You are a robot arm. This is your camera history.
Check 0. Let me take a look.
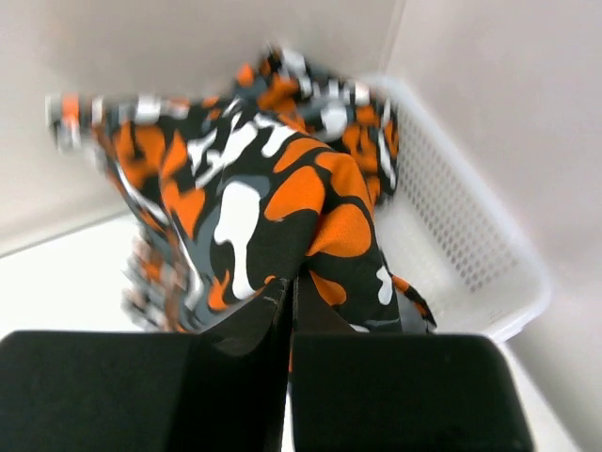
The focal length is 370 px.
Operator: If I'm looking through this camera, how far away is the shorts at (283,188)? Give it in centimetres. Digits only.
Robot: 15
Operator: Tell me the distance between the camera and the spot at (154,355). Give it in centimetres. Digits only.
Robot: 3
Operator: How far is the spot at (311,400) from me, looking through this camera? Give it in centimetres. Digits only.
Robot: 3
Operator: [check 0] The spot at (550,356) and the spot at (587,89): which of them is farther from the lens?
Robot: spot at (550,356)
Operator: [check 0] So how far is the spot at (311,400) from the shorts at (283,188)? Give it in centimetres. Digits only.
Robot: 12
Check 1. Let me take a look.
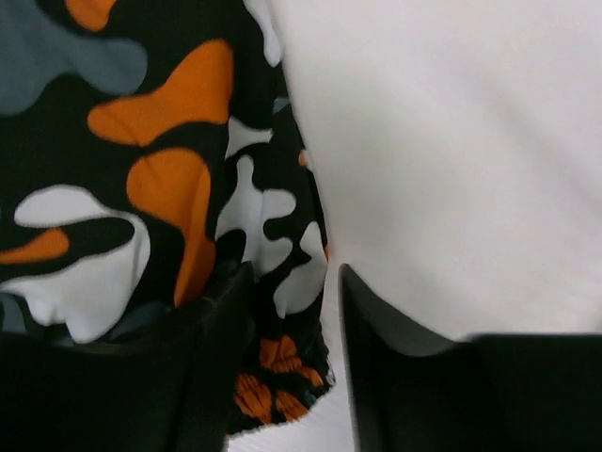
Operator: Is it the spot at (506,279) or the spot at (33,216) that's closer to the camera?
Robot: spot at (33,216)
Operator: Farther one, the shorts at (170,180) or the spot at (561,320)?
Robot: spot at (561,320)
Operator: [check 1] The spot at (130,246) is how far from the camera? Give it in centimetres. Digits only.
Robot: 12
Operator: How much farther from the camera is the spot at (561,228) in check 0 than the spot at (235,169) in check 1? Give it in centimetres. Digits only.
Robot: 22
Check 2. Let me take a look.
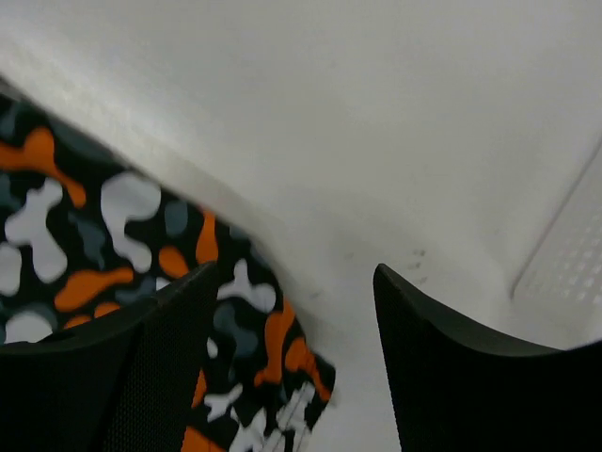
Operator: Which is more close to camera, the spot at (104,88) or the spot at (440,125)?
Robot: spot at (104,88)
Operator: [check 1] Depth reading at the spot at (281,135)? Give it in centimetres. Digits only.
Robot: 14
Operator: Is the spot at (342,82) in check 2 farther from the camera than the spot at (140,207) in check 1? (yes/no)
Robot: Yes.
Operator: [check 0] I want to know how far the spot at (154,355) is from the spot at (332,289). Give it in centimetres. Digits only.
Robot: 10
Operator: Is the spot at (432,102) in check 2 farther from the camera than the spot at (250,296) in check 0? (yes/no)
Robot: Yes.
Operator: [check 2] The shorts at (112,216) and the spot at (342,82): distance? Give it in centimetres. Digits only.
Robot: 18
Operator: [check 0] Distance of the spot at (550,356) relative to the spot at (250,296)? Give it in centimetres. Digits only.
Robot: 43
